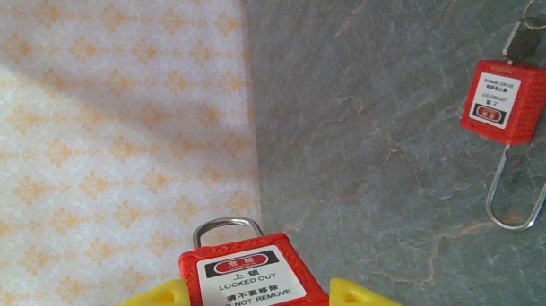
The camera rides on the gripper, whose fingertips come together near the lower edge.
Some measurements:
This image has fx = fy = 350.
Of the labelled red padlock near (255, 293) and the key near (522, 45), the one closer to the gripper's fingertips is the labelled red padlock.
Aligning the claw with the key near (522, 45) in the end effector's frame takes 156 mm right and 48 mm up.
